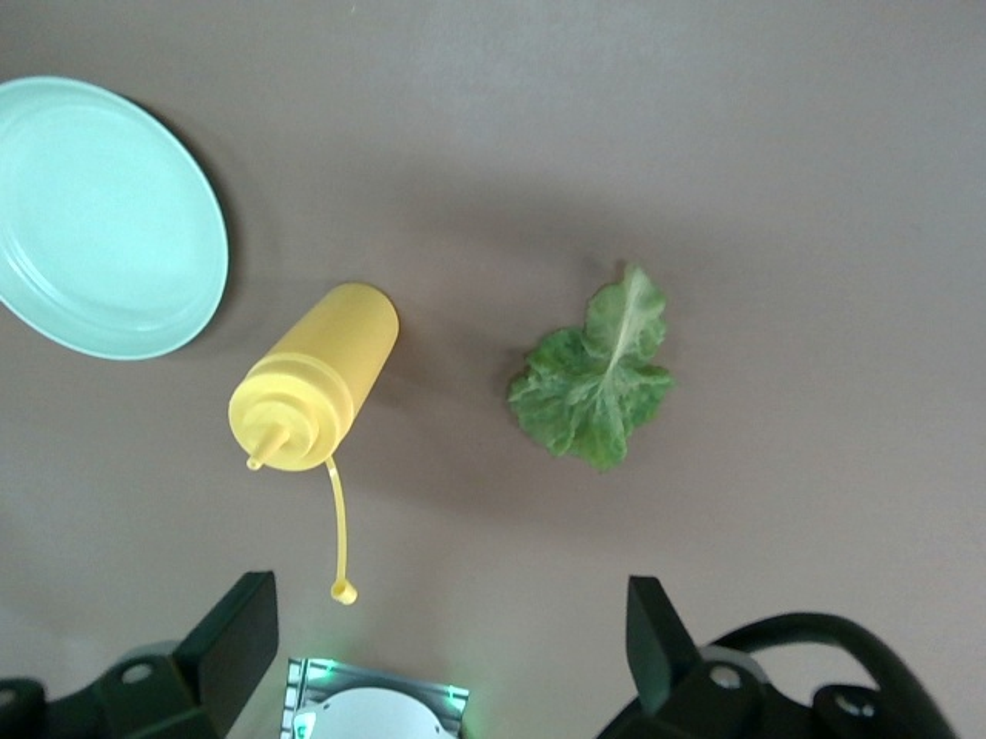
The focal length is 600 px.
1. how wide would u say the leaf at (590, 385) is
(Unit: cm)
About 13.9 centimeters across.
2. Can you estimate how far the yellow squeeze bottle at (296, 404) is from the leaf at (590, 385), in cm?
Roughly 23.6 centimeters in a straight line.
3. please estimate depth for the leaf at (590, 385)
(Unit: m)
The leaf at (590, 385) sits about 0.464 meters away.
